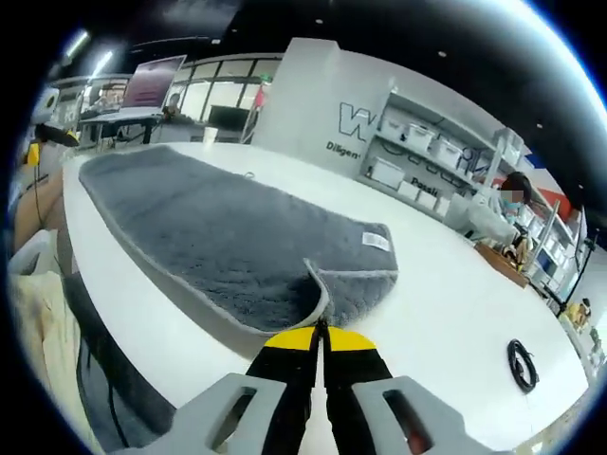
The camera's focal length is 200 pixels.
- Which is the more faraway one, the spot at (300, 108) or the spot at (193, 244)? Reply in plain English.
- Depth comparison of the spot at (300, 108) and the spot at (193, 244): the farther is the spot at (300, 108).
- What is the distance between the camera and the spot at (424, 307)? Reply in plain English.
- Measured from the camera, the spot at (424, 307) is 8.8 in away.
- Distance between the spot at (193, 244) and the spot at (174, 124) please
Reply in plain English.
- In the real scene, the spot at (193, 244) and the spot at (174, 124) are separated by 105.8 in, point to point.
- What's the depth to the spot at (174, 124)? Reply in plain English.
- In camera coordinates, the spot at (174, 124) has a depth of 70.2 in.
